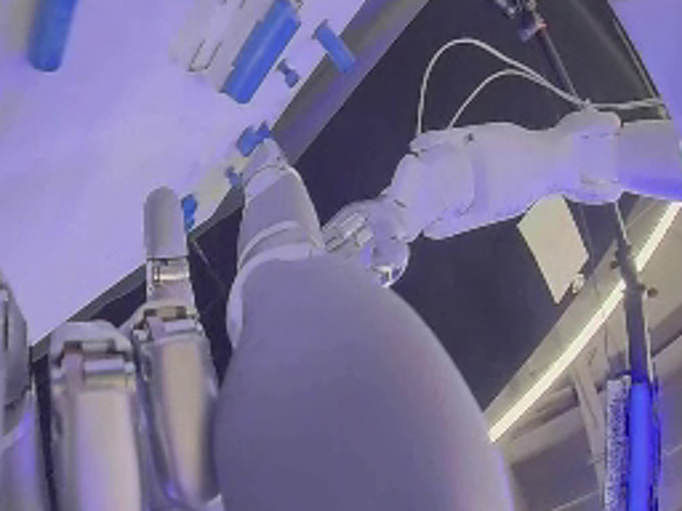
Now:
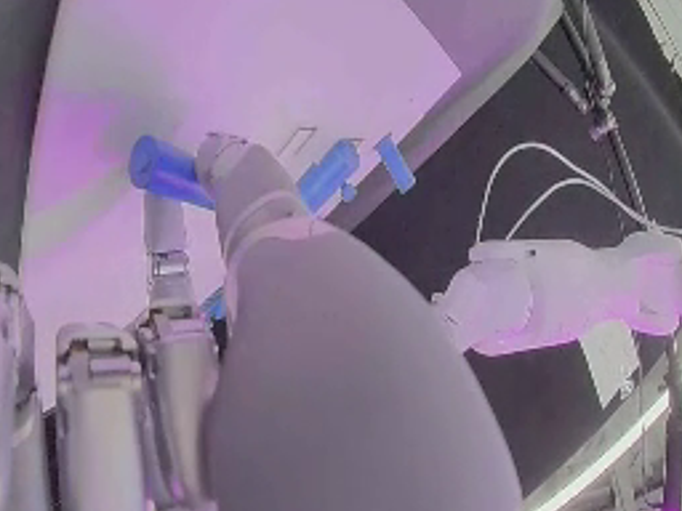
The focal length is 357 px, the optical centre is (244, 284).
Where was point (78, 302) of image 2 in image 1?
[34, 187]
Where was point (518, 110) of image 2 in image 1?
[449, 16]
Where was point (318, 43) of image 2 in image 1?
out of view
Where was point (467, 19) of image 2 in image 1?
out of view
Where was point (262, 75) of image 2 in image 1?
out of view
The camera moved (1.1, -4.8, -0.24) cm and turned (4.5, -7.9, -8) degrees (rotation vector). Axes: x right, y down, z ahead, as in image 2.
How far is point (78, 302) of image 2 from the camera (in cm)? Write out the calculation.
Same point in image 1: (34, 187)
Lens distortion: too large to triangulate
Depth by eye ~ 18.4 cm
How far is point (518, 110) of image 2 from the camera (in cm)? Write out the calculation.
Same point in image 1: (449, 16)
Lens distortion: too large to triangulate
Depth by eye ~ 59.6 cm
